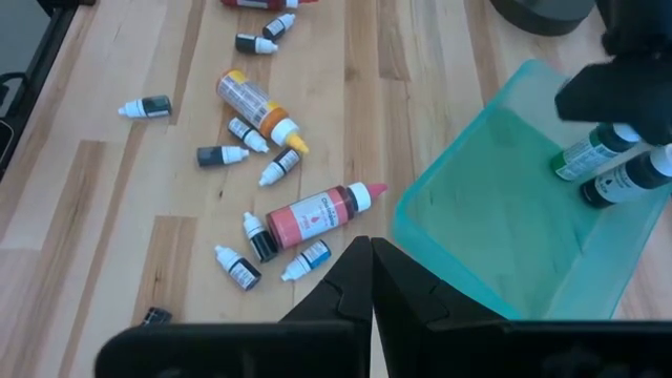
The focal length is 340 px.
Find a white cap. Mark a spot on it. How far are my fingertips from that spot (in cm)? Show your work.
Where the fingertips would meet: pixel (369, 249), depth: about 10.9 cm
White cap: pixel (358, 188), depth: about 32.5 cm
Forward = object depth - fingertip depth = 32.5 - 10.9 = 21.6 cm
Right of the fingertips: about 1.0 cm
Down from the fingertips: about -2.1 cm
Total distance = sqrt(forward^2 + right^2 + down^2) = sqrt(21.6^2 + 1.0^2 + (-2.1)^2) = 21.7 cm
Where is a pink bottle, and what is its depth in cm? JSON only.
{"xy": [305, 219], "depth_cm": 30.1}
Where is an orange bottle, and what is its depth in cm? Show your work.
Pixel: (238, 90)
Edges: (222, 76), (307, 152)
Size in pixels = sqrt((307 - 222)^2 + (152 - 76)^2) = 114 px
Real size: about 11.8 cm
Depth = focal length * real size / size in pixels = 340 * 11.8 / 114 = 35.2 cm
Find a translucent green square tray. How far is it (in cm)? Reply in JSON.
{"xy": [498, 226], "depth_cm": 36.1}
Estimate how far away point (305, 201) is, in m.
0.312
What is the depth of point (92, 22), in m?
0.395
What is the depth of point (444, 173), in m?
0.376
